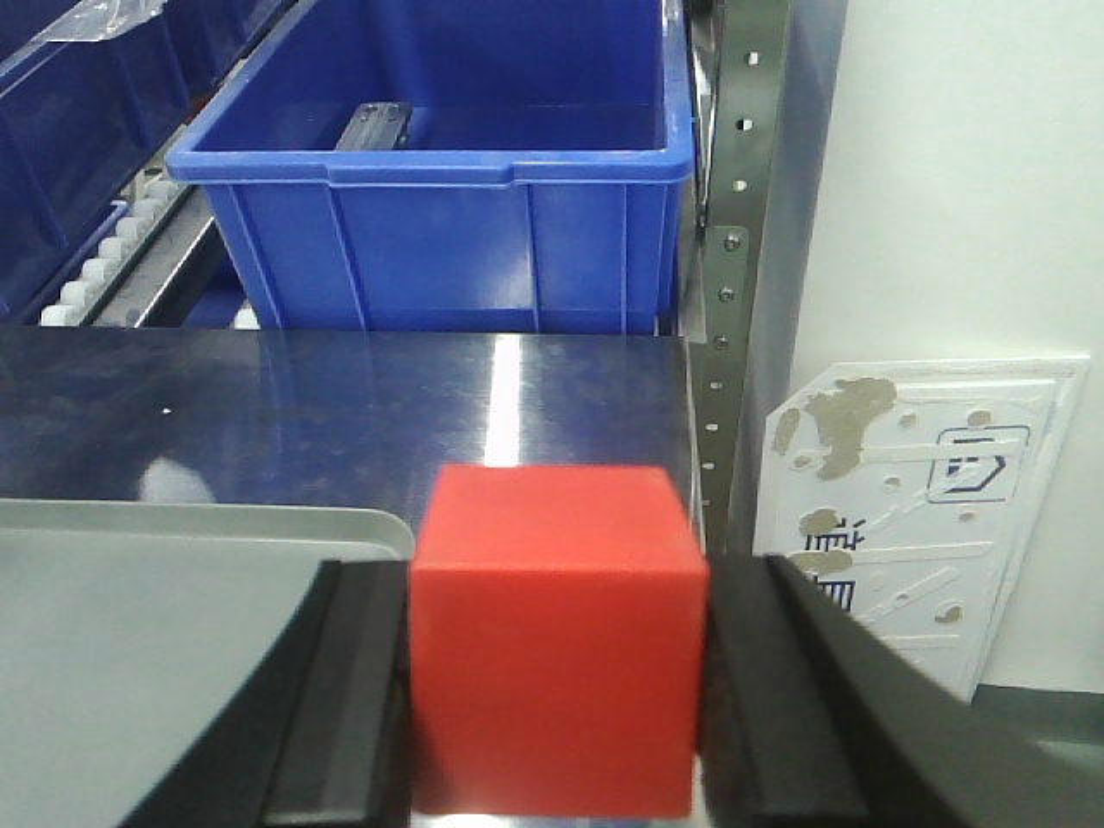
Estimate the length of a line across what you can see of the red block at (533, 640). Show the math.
Real span ≈ 3.4 cm
Opposite edges: (411, 638), (703, 643)
Span in pixels = √((703 - 411)² + (643 - 638)²) = 292 px
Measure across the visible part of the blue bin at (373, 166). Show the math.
Real span ≈ 34.1 cm
Opposite edges: (169, 166), (690, 166)
Span in pixels = 690 - 169 = 521 px
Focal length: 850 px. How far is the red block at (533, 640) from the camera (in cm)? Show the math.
Depth = focal length × real span / span in pixels = 850 × 3.4 / 292 = 9.9 cm
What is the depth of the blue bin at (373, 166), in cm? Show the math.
Depth = focal length × real span / span in pixels = 850 × 34.1 / 521 = 55.6 cm
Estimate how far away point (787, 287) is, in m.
0.863
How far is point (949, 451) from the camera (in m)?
0.917
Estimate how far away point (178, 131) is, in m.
0.973
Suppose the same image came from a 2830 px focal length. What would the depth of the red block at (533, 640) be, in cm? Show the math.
Depth = focal length × real span / span in pixels = 2830 × 3.4 / 292 = 33.0 cm
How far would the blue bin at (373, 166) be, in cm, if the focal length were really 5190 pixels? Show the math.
Depth = focal length × real span / span in pixels = 5190 × 34.1 / 521 = 339.7 cm
